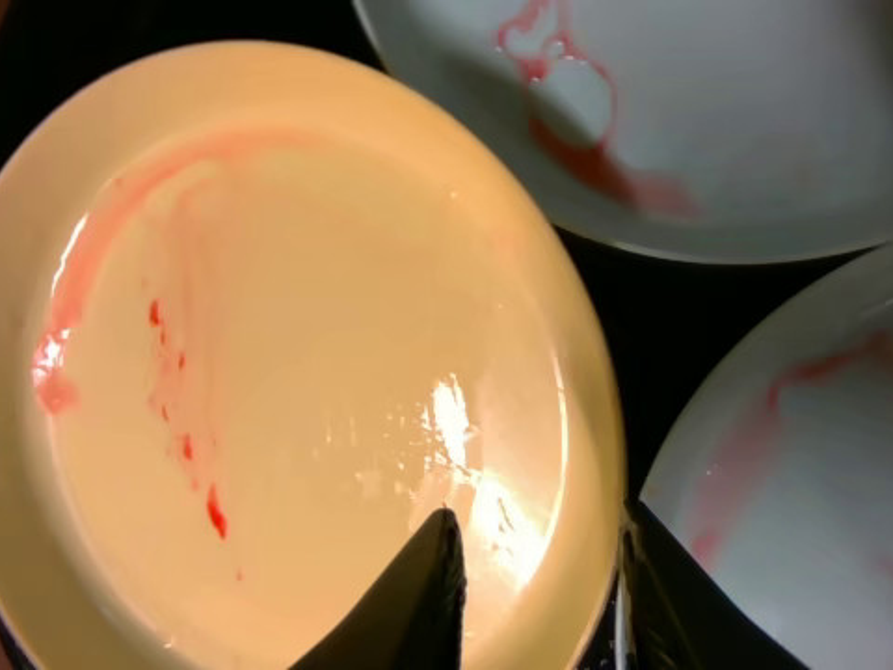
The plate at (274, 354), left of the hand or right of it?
Left
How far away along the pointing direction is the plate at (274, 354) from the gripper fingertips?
70 mm
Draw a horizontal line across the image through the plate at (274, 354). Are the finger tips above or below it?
Below
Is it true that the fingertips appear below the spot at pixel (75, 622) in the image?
No
